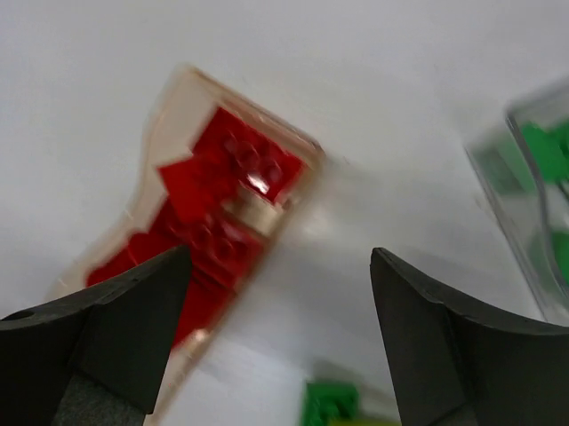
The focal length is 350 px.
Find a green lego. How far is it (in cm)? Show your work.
Location: (329, 399)
Edges: (304, 403), (358, 403)
Apparent size = 358 − 304 = 54 px
Real size ≈ 3.2 cm
Depth = focal length × real size ÷ apparent size = 350 × 3.2 ÷ 54 = 20.7 cm
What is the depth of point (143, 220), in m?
0.234
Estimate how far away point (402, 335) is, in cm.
10.5
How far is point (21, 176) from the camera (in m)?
0.247
